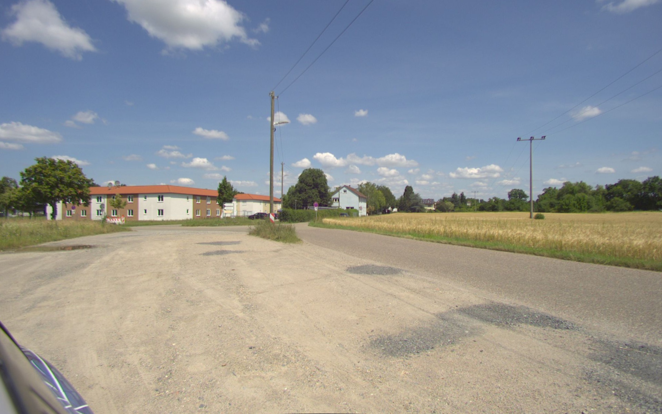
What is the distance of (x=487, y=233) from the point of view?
14.0 meters

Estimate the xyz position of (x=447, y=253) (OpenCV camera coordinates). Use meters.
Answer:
(3.80, 1.45, 10.75)

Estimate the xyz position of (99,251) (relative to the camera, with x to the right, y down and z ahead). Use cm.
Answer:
(-950, 187, 1443)

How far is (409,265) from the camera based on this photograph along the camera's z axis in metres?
8.90

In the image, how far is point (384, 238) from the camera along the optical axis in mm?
16565

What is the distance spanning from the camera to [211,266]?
9.76m

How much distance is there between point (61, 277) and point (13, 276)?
165 centimetres

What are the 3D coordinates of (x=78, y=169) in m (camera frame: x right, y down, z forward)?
(-37.61, -5.40, 52.33)

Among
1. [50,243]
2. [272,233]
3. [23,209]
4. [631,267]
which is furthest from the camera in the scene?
[23,209]

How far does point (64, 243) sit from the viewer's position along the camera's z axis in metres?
19.3

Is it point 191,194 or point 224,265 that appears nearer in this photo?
point 224,265

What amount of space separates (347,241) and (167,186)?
66761 millimetres

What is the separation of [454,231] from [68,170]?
58649mm

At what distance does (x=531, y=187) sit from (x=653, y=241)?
5002 cm

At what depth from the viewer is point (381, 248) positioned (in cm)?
1254

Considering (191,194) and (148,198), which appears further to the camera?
(191,194)

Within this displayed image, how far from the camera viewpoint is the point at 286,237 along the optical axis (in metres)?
16.7

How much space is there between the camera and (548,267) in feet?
26.3

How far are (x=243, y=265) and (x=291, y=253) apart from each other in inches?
109

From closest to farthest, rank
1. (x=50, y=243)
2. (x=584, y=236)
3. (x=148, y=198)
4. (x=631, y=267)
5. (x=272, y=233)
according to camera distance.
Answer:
(x=631, y=267) < (x=584, y=236) < (x=272, y=233) < (x=50, y=243) < (x=148, y=198)

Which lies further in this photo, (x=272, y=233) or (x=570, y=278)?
(x=272, y=233)

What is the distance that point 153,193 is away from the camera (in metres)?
69.7

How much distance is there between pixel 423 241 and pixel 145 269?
11.2 metres
